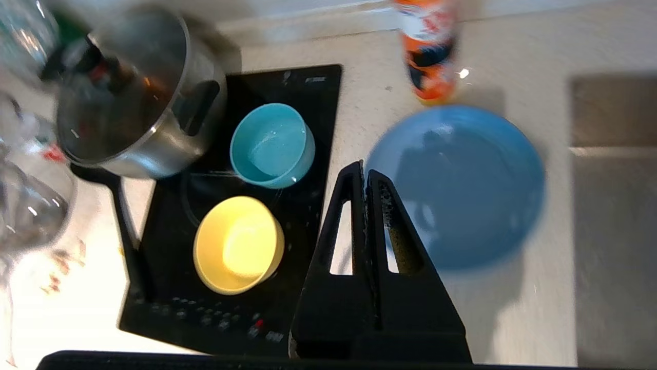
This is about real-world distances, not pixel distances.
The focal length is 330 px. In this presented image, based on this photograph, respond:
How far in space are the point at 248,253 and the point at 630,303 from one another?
427mm

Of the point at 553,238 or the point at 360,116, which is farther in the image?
the point at 360,116

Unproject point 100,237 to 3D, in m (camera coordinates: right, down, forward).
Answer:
(-0.386, 0.080, 0.561)

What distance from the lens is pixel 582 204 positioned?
359mm

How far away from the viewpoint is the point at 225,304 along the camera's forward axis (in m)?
0.453

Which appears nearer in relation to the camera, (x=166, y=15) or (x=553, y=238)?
(x=553, y=238)

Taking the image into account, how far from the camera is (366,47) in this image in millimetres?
493

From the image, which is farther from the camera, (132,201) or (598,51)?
(132,201)

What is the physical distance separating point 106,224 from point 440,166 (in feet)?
1.796

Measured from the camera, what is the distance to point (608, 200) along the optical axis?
1.158 ft

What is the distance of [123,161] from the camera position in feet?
1.446

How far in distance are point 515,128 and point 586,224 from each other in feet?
0.417

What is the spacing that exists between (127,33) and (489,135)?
1.813 ft

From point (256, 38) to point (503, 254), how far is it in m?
0.486

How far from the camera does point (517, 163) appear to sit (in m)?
0.379

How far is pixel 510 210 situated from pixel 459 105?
0.448 ft

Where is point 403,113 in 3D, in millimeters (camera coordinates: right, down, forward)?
(100, -103, 447)

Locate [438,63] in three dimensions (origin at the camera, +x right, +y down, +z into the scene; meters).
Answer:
(0.114, -0.132, 0.347)

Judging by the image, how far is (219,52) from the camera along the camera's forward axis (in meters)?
0.578

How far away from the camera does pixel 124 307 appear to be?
50.2 centimetres

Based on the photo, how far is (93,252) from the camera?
55.7cm
